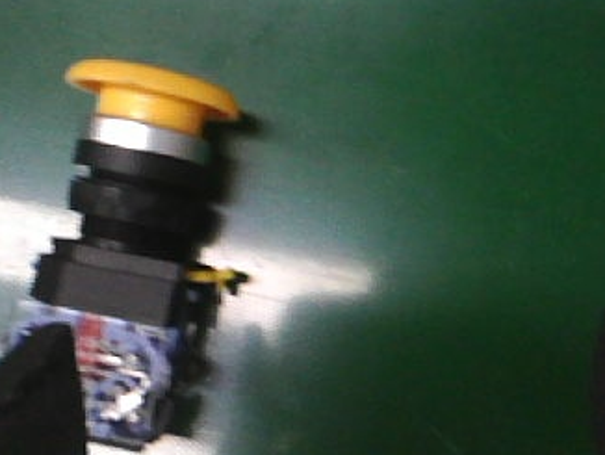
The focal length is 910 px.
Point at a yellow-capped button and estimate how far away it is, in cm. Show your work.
Location: (149, 93)
Edges: (65, 75), (239, 115)
Size in pixels = sqrt((239 - 65)^2 + (115 - 75)^2) = 179 px
True size: about 3.8 cm
Distance = focal length * true size / size in pixels = 910 * 3.8 / 179 = 19.3 cm
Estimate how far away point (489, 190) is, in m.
0.218
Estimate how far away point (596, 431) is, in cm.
11.5
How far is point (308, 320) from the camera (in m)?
0.214
